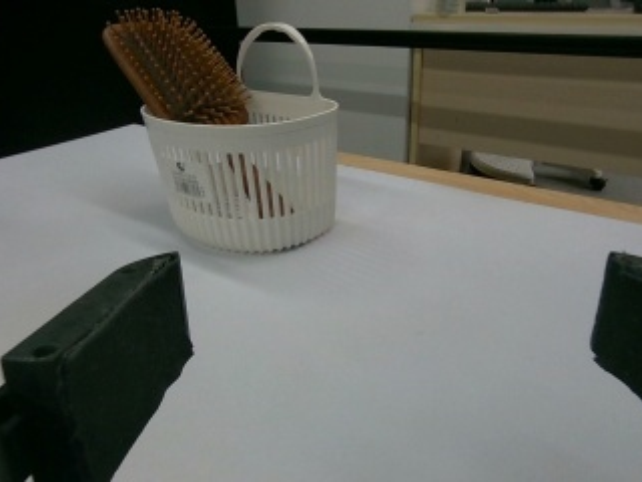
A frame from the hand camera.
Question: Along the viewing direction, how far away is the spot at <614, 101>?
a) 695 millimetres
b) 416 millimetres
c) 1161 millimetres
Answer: c)

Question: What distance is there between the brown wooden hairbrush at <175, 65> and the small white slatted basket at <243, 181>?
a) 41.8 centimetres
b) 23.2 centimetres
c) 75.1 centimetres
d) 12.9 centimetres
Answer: d)

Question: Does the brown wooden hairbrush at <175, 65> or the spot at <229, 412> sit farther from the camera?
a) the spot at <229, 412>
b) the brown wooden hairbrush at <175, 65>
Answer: b)

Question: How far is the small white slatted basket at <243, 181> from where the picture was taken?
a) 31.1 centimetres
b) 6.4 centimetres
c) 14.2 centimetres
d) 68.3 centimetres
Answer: a)

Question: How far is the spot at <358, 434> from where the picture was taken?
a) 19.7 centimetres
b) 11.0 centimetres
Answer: a)

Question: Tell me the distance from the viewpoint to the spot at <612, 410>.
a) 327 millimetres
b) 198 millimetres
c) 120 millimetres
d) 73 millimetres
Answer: b)

